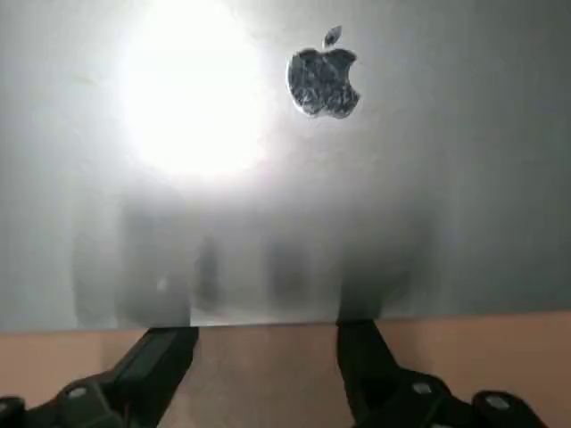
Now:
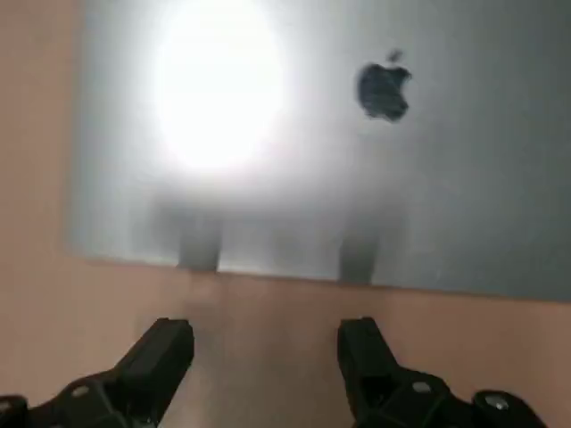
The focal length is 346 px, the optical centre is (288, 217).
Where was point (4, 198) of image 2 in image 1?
out of view
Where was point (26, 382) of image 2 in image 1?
out of view
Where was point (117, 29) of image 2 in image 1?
out of view
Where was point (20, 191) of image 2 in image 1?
out of view
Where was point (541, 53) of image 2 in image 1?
out of view
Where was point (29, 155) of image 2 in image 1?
out of view
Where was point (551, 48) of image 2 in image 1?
out of view
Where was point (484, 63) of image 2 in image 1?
out of view
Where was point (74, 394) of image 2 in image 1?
on the gripper
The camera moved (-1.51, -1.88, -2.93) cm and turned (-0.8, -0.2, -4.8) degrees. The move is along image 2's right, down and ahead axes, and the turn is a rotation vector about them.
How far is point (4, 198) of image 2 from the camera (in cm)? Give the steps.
In image 1: out of view, so can't triangulate
Depth by eye ≈ 17.0 cm
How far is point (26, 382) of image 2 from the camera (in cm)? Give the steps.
In image 1: out of view, so can't triangulate
Depth by eye ≈ 18.0 cm
